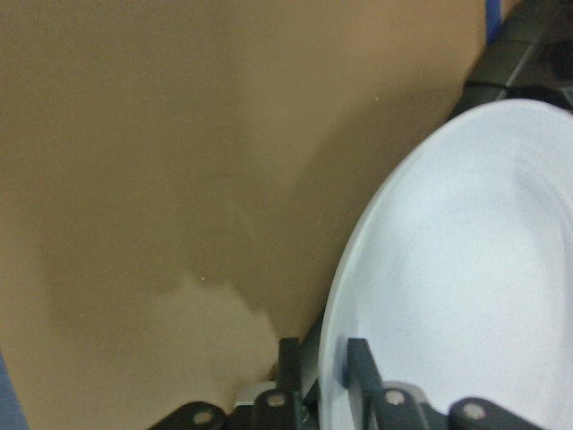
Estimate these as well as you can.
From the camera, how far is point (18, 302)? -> 14.7 centimetres
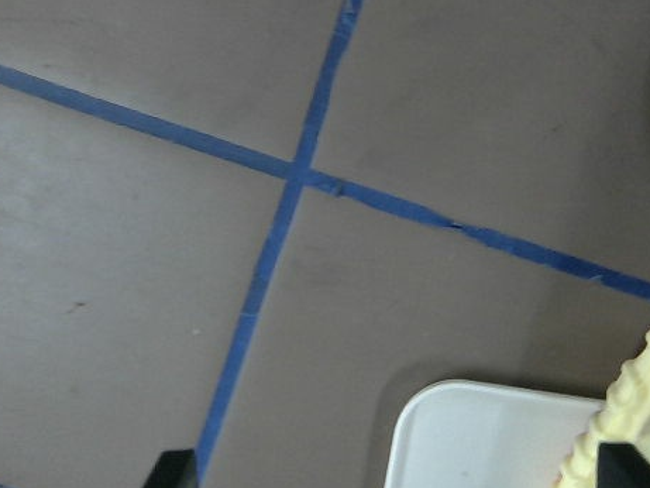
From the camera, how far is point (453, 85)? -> 34.3 centimetres
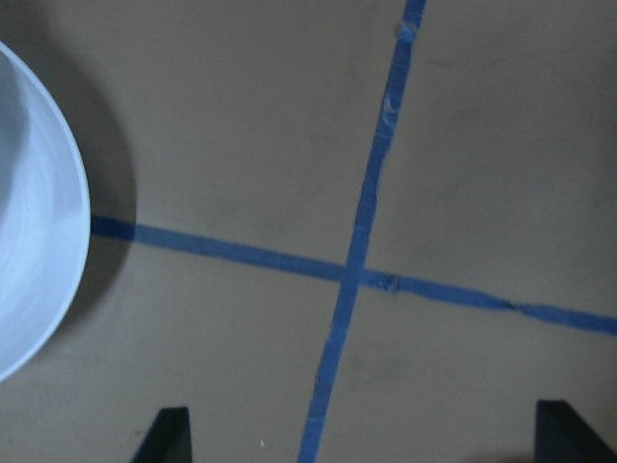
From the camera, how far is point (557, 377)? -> 32.2 centimetres
